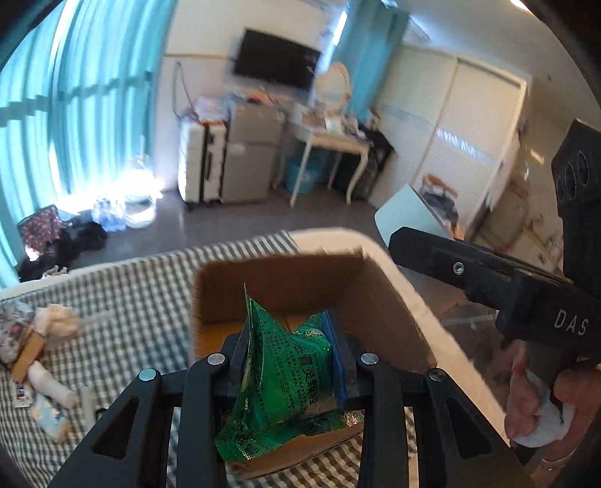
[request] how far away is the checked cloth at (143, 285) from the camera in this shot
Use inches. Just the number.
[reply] 14.1
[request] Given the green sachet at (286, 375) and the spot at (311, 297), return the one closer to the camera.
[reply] green sachet at (286, 375)
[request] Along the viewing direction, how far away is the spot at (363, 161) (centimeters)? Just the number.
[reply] 198.0
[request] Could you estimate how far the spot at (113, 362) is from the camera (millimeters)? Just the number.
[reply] 251
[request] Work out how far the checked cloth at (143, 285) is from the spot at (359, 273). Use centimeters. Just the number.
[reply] 38.2
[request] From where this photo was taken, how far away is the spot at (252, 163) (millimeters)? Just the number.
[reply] 1570
